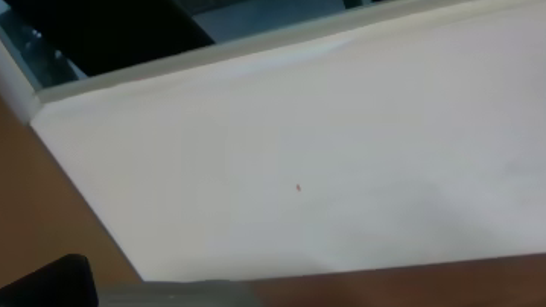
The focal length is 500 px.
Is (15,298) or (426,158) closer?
(15,298)

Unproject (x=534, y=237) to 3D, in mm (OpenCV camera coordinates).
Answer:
(347, 113, 629)

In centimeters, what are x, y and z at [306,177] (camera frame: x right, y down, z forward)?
(4.7, 3.1, 66.8)

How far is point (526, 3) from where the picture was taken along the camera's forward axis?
46.4 cm

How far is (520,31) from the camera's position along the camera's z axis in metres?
0.481

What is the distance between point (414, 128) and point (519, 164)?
0.446ft

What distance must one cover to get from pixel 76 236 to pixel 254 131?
13.08 inches

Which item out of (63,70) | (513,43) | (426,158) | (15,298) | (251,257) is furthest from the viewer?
(251,257)

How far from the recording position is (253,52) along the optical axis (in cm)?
58.9

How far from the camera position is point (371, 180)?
643 mm

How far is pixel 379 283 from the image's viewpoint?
2.325ft

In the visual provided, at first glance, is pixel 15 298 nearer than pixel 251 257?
Yes

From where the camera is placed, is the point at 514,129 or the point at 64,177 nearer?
the point at 514,129

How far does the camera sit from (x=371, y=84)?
0.563m

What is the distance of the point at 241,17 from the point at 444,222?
1.243ft

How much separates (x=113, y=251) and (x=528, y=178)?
63.3cm

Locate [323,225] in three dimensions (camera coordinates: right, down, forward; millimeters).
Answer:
(73, 102, 712)

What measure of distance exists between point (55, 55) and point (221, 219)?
1.076 ft

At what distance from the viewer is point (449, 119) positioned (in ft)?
1.844

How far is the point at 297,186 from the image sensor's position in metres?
0.681

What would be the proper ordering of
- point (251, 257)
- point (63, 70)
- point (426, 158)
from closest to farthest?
1. point (426, 158)
2. point (63, 70)
3. point (251, 257)

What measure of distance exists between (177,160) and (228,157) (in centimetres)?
7.8

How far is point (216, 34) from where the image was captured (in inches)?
24.76
